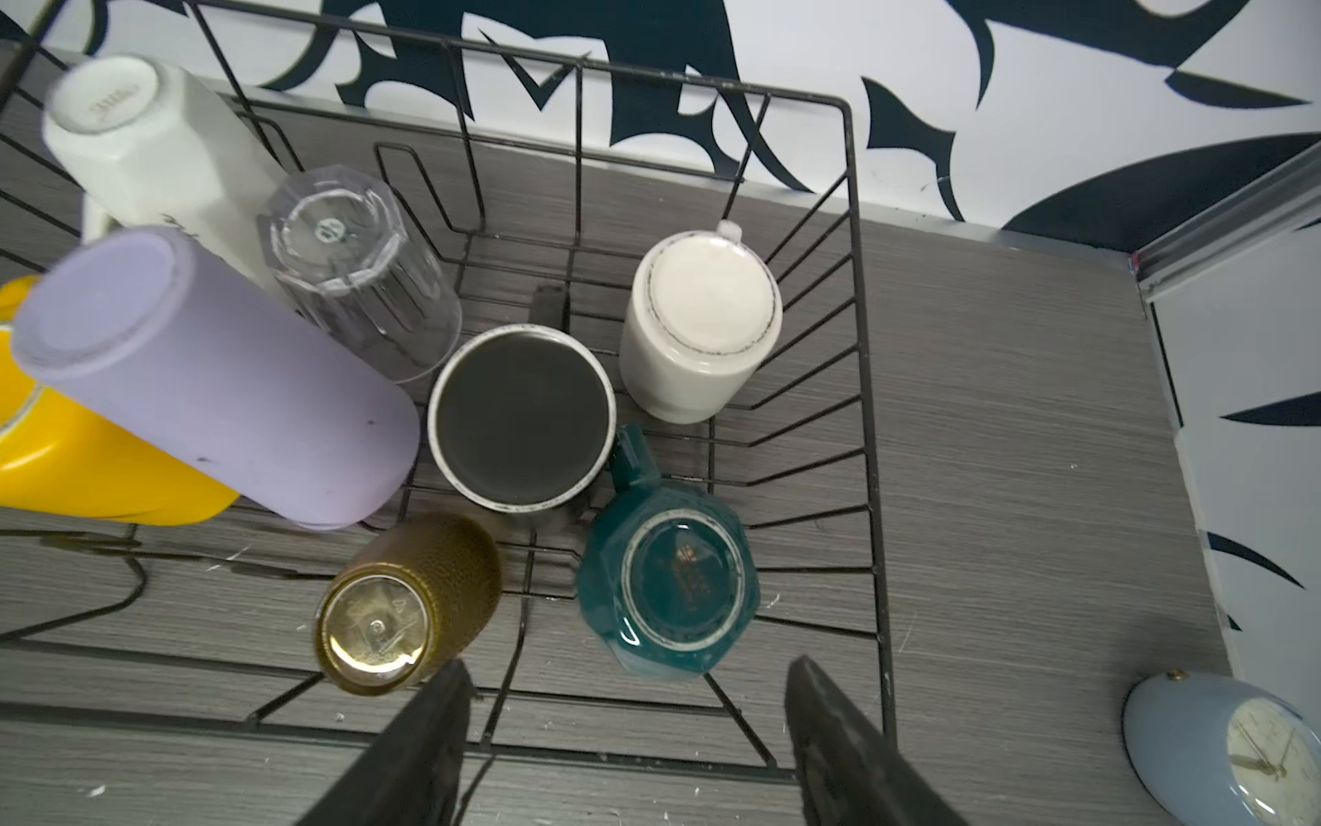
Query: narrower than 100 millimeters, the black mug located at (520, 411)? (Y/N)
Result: Y
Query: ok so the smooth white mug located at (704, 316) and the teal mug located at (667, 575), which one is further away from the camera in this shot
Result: the smooth white mug
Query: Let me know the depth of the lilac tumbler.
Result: 146 millimeters
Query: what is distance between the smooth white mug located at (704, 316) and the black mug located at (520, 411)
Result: 104 millimeters
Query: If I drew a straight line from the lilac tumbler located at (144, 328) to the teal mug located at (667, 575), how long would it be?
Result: 188 millimeters
